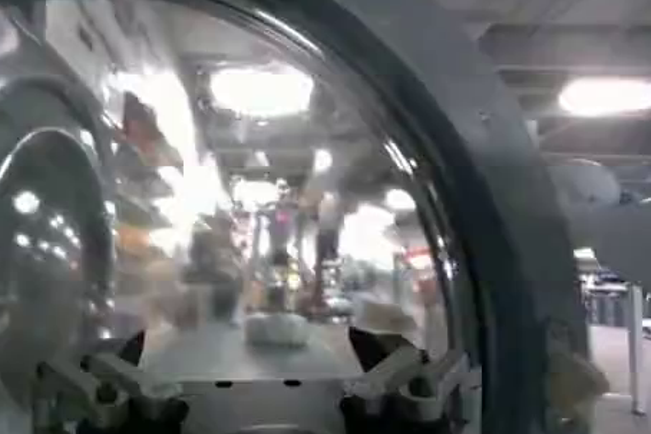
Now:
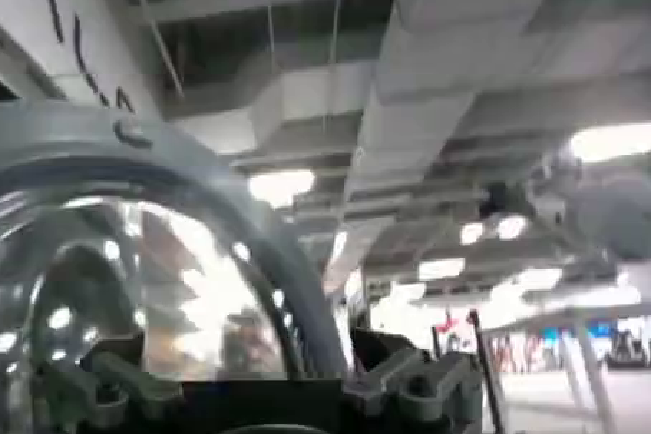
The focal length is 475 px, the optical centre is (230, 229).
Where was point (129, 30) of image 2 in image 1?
out of view
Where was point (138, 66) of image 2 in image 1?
out of view
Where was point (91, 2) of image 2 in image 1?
out of view
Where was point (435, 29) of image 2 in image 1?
out of view
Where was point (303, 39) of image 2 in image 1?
out of view
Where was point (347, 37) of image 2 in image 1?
out of view
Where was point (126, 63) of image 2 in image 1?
out of view
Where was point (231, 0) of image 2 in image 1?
out of view
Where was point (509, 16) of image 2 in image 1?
out of view
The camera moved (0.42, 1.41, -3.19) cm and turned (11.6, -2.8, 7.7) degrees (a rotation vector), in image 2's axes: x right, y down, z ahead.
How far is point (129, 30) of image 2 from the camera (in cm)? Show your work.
Same point in image 1: out of view, so can't triangulate
Estimated depth ~ 427.8 cm
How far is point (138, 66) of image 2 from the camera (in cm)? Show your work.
Same point in image 1: out of view, so can't triangulate
Estimated depth ~ 445.1 cm
